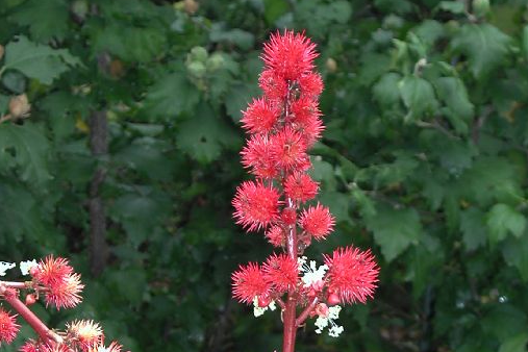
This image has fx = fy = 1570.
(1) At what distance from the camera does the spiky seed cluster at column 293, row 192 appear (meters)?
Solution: I'd say 0.759 m.
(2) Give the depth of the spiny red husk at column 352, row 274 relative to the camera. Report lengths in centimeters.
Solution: Looks like 76.3 cm.
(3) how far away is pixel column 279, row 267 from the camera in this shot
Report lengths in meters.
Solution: Looks like 0.766 m.
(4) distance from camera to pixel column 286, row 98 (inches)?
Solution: 30.2 in or so.
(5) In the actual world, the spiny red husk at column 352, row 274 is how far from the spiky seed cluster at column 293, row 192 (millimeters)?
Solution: roughly 49 mm
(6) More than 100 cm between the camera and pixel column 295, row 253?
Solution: No.
